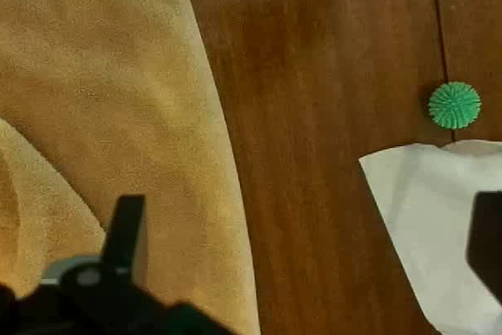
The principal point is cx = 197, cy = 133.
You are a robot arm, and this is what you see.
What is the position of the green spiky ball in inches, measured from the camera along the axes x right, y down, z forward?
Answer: (8.3, -1.2, 19.3)
